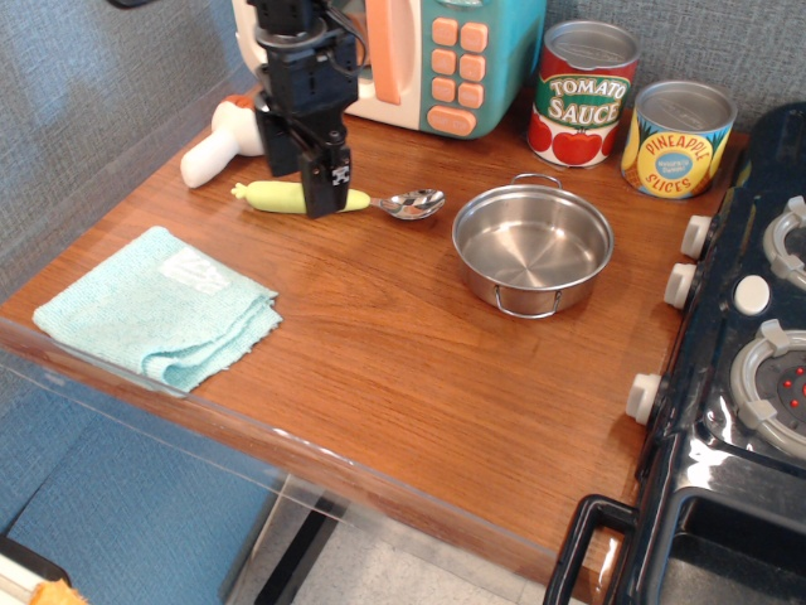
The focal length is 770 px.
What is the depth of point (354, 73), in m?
0.449
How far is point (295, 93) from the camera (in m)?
0.435
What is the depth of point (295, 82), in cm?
43.1
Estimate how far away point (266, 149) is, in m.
0.499
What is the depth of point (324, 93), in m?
0.446
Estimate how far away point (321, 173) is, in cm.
44.6
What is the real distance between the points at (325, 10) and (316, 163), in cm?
8.2
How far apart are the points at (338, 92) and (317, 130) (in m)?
0.034
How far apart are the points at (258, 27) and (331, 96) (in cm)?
5.7
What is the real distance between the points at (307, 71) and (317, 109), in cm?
2.4
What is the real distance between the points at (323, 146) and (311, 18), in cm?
6.9
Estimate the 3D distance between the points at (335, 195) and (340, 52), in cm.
8.6
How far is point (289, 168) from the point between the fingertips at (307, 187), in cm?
2.7
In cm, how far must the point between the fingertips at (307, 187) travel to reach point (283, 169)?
2.7
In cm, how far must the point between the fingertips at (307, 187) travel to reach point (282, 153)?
3.0
